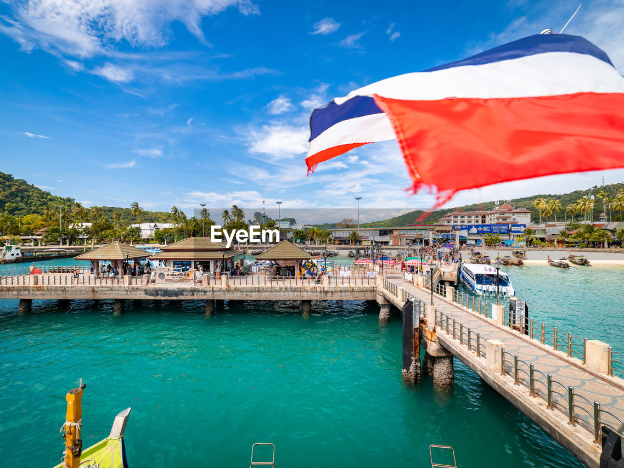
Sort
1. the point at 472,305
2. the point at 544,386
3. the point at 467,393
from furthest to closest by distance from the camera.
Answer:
the point at 472,305, the point at 467,393, the point at 544,386

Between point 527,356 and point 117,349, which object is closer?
point 527,356

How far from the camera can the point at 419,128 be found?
3.90 m

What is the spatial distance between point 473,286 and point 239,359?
31317 mm

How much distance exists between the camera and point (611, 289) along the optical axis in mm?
39718

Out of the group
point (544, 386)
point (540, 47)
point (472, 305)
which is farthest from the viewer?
point (472, 305)

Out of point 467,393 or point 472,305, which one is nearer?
point 467,393

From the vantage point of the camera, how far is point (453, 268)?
1742 inches

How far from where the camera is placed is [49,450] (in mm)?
10679

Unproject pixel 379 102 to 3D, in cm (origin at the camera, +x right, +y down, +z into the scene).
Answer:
(90, -177, 411)

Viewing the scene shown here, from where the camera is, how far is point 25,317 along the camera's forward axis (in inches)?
981

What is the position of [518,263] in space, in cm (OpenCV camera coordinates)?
(4407, 630, 6657)

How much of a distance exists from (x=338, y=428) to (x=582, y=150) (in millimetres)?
12563

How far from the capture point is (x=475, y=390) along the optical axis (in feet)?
48.8

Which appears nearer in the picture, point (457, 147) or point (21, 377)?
point (457, 147)

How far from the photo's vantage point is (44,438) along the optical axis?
443 inches

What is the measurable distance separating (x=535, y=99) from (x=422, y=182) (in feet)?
7.84

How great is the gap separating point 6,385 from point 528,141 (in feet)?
75.4

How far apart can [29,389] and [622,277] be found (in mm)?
71054

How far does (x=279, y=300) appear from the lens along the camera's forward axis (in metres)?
30.7

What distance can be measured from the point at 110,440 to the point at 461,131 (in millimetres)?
11690

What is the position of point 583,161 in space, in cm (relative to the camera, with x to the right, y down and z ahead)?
(290, -78, 336)

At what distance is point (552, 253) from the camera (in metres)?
81.4
